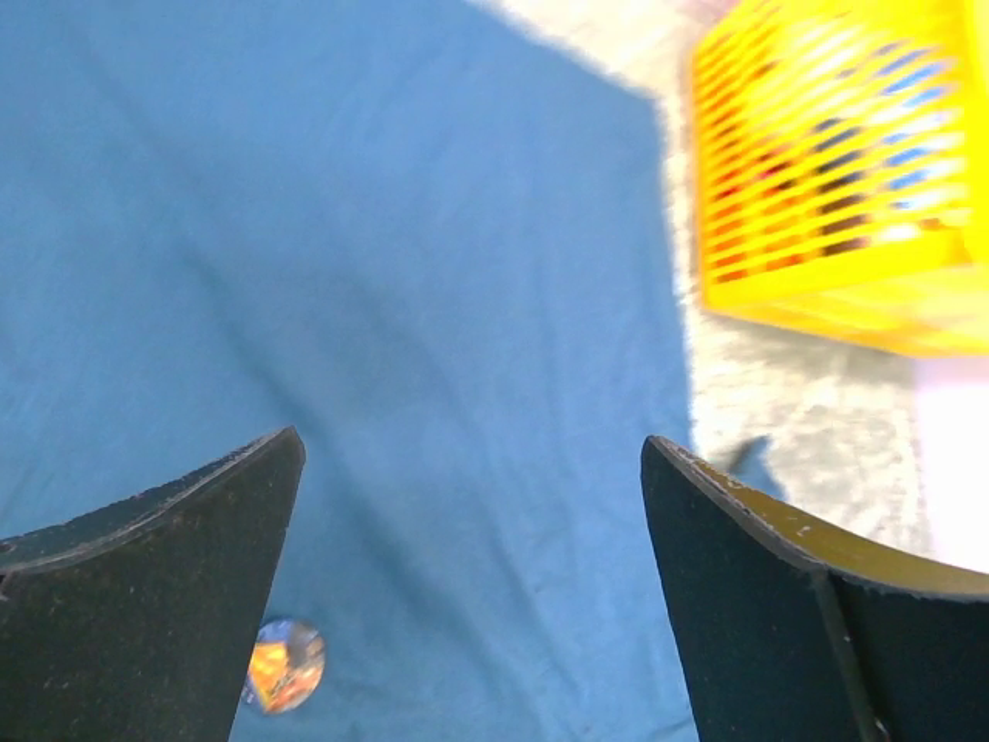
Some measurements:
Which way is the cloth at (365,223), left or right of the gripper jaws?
left
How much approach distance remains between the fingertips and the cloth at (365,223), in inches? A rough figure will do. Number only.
9
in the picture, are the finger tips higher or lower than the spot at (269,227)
lower
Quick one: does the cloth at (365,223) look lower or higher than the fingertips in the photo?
higher
